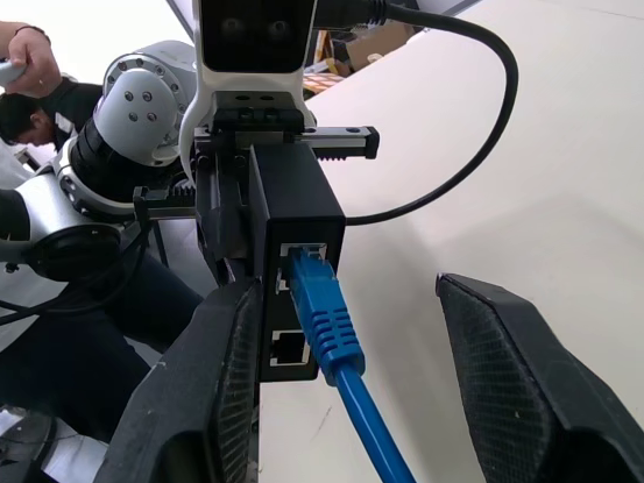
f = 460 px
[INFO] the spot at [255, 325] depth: 0.092 m.
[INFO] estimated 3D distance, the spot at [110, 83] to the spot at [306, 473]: 0.237 m.
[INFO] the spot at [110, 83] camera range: 0.256 m.
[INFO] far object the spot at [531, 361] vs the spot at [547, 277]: The spot at [547, 277].
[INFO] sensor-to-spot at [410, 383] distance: 0.238 m.
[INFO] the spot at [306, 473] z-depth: 0.229 m.
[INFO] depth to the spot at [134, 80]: 0.244 m.
